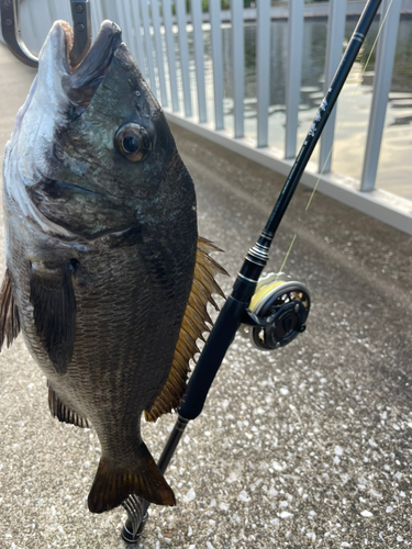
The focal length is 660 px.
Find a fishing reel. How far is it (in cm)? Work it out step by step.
Pixel: (276, 312)
Opposite edges: (257, 347), (293, 281)
Apparent size = sqrt((293 - 257)^2 + (347 - 281)^2) = 75 px
Real size ≈ 7.3 cm
Depth = focal length * real size / apparent size = 660 * 7.3 / 75 = 64.2 cm
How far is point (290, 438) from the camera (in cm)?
77.8
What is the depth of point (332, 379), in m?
0.87
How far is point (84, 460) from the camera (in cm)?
74.7
